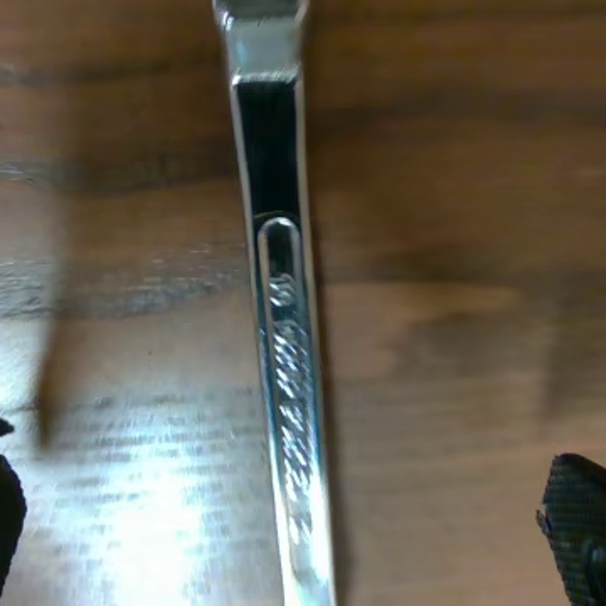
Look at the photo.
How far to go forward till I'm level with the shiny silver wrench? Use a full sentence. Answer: To be level with the shiny silver wrench, the gripper must still advance 1.3 cm.
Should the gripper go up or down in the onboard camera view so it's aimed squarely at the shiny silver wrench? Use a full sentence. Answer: In image space, the end effector points at the shiny silver wrench after moving up.
